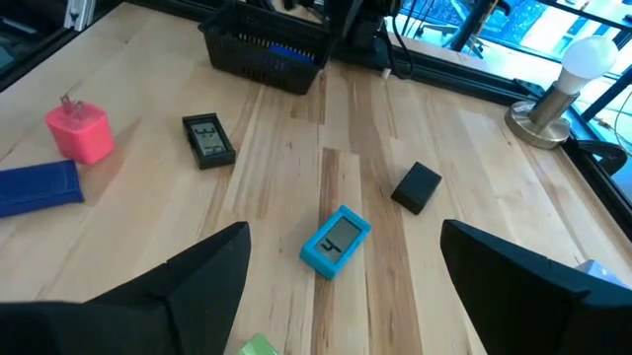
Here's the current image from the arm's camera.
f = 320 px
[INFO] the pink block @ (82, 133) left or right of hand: Left
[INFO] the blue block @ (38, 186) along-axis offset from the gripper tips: 12 centimeters
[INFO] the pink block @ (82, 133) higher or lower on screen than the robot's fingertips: Higher
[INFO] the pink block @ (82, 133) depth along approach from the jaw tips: 15 centimeters
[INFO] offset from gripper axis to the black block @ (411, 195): Right by 8 centimeters, down by 8 centimeters
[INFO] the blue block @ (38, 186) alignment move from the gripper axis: Left by 22 centimeters, down by 3 centimeters
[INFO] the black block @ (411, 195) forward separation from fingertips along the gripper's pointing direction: 21 centimeters
